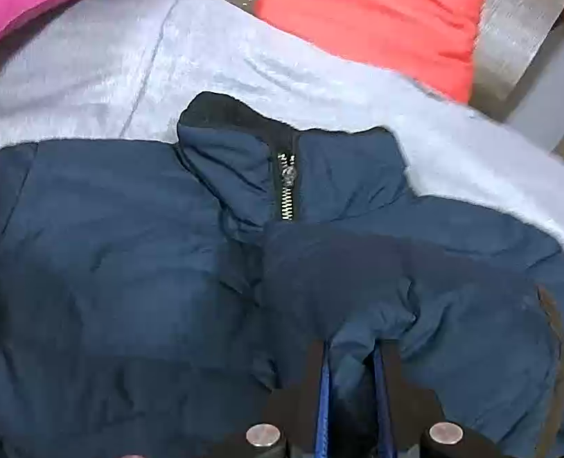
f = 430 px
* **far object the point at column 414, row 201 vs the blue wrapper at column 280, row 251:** Not in this picture
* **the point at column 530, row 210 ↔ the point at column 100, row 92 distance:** 454 millimeters
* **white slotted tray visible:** 0
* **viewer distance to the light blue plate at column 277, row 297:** Not in frame
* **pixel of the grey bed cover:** column 152, row 59
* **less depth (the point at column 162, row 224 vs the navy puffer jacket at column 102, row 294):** The navy puffer jacket at column 102, row 294
